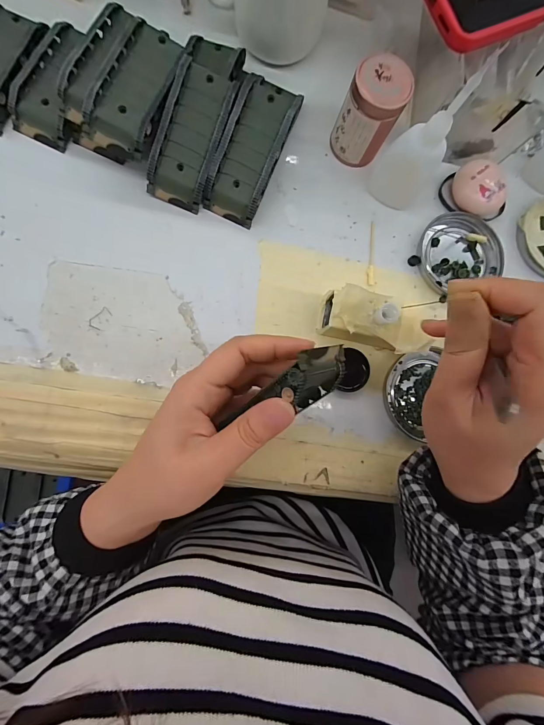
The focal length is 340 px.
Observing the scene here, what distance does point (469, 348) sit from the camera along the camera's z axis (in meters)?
0.170

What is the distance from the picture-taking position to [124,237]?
271 mm

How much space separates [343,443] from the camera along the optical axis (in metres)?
0.279

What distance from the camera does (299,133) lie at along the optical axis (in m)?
0.302

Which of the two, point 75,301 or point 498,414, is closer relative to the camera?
point 498,414

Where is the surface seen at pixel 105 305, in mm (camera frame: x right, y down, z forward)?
(-131, -45, 265)

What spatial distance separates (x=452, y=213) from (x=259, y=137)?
0.592 feet

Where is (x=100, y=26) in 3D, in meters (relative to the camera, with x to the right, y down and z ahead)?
(-0.129, -0.253, 0.253)

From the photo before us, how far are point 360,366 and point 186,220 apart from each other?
0.621 ft

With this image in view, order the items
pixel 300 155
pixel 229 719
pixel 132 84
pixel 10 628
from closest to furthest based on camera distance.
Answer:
pixel 229 719
pixel 10 628
pixel 132 84
pixel 300 155

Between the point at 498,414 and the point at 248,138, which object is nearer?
the point at 498,414

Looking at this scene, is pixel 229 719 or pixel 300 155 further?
pixel 300 155

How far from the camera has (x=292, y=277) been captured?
0.288 meters

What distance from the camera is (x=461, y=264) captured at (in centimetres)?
30.5

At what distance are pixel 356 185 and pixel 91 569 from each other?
14.19 inches

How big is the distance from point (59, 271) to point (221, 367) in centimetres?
17.2

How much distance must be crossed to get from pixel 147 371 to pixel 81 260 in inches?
4.07

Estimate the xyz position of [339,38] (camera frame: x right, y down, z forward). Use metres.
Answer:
(0.059, -0.285, 0.296)

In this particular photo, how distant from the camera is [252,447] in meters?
0.178

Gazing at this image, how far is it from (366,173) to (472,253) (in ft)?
0.401

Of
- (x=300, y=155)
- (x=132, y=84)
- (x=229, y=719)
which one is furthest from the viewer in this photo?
(x=300, y=155)

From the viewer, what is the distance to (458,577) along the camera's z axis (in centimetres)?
22.0

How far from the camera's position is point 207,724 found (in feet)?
0.465
